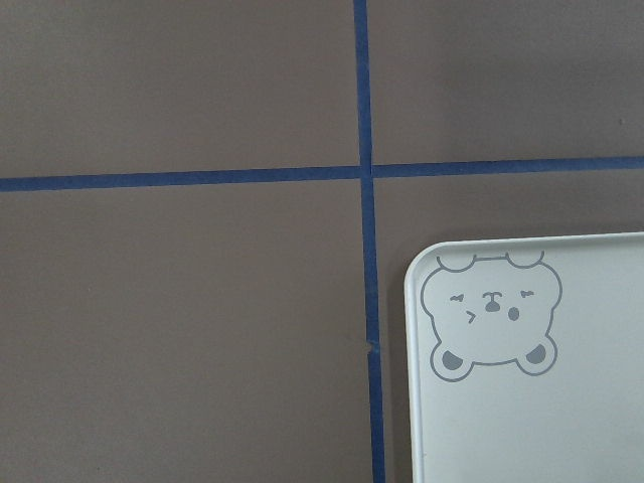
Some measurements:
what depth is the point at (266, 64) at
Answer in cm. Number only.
35.5
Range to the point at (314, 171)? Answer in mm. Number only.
359
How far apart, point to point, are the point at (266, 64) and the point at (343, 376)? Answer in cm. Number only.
24.7
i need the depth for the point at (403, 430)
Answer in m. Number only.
0.368
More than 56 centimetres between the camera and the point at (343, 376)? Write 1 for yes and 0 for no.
0
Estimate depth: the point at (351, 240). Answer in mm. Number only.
362
